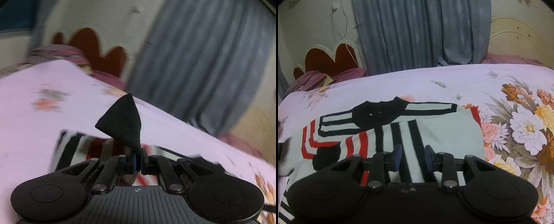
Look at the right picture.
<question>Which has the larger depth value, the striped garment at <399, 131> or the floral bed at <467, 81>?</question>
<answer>The floral bed.</answer>
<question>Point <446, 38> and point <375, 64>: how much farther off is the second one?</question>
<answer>~11.2 inches.</answer>
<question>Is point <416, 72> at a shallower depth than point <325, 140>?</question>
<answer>Nope.</answer>
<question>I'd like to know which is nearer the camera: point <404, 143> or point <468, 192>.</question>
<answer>Point <468, 192>.</answer>
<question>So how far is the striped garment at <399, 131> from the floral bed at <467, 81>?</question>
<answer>~10.7 inches.</answer>
